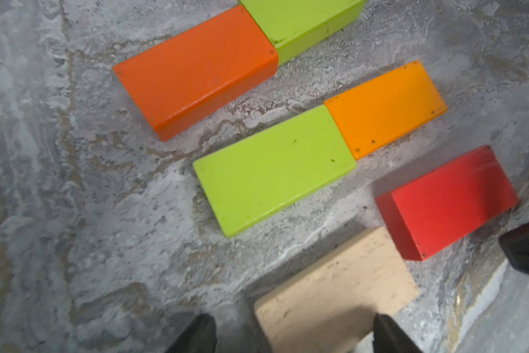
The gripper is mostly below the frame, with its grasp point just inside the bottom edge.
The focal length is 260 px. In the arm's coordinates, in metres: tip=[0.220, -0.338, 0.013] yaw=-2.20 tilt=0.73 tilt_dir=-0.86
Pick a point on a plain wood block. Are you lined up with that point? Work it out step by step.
Plain wood block: pixel (334, 305)
Where the gripper would land if lowered straight down: (295, 330)
Gap right in the picture ≈ 0.013 m
Gap up in the picture ≈ 0.009 m
Picture right, in the arm's axes = (cos(yaw), sin(yaw)) = (cos(-2.20), sin(-2.20)) = (-0.589, -0.808)
Picture up, in the arm's axes = (-sin(yaw), cos(yaw)) = (0.808, -0.589)
Move = gap right × picture right + gap up × picture up = 0.013 × (-0.589, -0.808) + 0.009 × (0.808, -0.589) = (0.000, -0.016) m
New position = tip + move = (0.220, -0.338) + (0.000, -0.016) = (0.220, -0.354) m
Length of the move = √(0.000² + (-0.016)²) = 0.016 m
Lined up (within 0.02 m)? 0.016 < 0.02, so yes
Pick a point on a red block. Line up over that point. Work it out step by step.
Red block: pixel (447, 202)
Where the gripper would land if lowered straight down: (295, 330)
Gap right in the picture ≈ 0.063 m
Gap up in the picture ≈ 0.045 m
Picture right, in the arm's axes = (cos(yaw), sin(yaw)) = (cos(-2.20), sin(-2.20)) = (-0.589, -0.808)
Picture up, in the arm's axes = (-sin(yaw), cos(yaw)) = (0.808, -0.589)
Move = gap right × picture right + gap up × picture up = 0.063 × (-0.589, -0.808) + 0.045 × (0.808, -0.589) = (-0.001, -0.077) m
New position = tip + move = (0.220, -0.338) + (-0.001, -0.077) = (0.219, -0.415) m
Length of the move = √((-0.001)² + (-0.077)²) = 0.077 m
Lined up before moving (within 0.02 m)? 0.077 ≥ 0.02, so no
